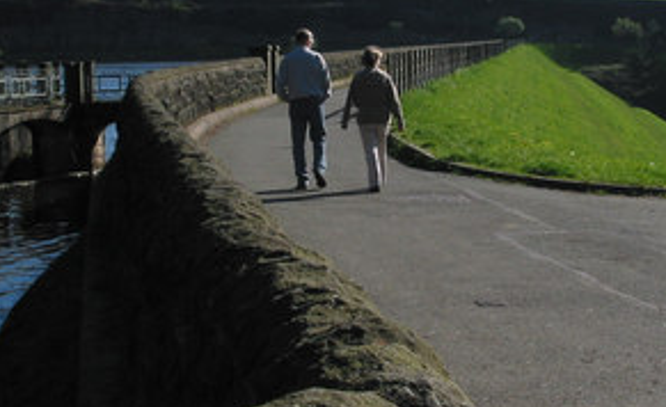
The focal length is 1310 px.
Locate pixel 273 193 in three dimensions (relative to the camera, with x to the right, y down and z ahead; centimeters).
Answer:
(-69, -12, 1526)

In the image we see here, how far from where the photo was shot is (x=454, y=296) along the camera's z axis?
31.2 feet

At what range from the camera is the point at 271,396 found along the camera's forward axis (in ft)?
13.6

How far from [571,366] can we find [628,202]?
28.2ft

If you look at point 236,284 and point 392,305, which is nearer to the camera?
point 236,284

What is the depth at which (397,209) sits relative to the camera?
1418 cm

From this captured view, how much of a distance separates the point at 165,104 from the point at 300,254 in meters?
13.6

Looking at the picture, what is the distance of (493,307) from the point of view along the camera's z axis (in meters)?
9.08

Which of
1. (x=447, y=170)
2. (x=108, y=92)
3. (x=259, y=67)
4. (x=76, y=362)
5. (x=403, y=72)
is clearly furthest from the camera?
(x=108, y=92)

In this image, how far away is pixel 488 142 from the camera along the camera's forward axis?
22.3m

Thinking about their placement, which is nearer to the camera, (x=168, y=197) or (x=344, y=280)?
(x=344, y=280)

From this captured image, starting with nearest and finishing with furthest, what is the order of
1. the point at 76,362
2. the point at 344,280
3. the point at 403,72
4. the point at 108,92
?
the point at 344,280 < the point at 76,362 < the point at 403,72 < the point at 108,92

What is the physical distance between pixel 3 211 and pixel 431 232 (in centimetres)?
3484

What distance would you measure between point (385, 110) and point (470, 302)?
5.86 meters

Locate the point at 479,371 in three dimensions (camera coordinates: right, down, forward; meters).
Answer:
(0.81, 0.93, 7.26)

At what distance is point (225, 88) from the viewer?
27.5 m

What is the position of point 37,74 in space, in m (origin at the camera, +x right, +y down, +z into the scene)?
(-12.71, -5.57, 56.77)

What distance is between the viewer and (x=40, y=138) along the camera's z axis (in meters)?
55.3

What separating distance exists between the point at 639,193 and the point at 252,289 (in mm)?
12601

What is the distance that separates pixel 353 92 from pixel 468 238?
10.6 feet

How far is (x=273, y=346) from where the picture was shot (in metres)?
4.42

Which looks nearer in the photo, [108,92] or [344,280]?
[344,280]

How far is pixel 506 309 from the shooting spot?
9.00 m
